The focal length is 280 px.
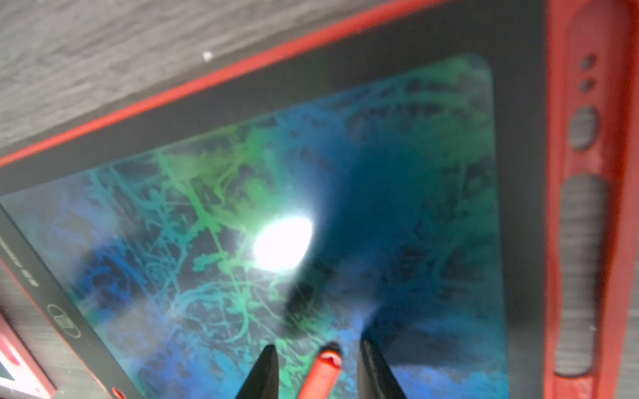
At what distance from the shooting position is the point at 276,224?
83mm

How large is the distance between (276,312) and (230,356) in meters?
0.038

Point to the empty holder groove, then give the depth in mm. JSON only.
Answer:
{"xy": [580, 269], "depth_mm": 65}

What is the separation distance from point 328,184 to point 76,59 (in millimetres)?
79

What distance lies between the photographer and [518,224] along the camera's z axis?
63 millimetres

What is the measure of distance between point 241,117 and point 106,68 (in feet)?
0.140

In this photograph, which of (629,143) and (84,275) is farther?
(84,275)

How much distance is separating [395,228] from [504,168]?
0.028m

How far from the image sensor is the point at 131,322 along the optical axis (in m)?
0.130

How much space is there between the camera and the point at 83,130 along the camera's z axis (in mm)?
89

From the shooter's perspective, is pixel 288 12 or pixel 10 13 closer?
pixel 288 12

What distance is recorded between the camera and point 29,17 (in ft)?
0.263

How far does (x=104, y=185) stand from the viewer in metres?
0.097

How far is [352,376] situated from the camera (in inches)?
4.06

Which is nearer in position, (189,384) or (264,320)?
(264,320)

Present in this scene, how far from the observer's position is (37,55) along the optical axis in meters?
0.085

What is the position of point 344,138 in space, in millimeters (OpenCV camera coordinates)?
(6, -14, 67)

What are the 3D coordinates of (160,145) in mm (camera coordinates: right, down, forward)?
(-46, -15, 83)
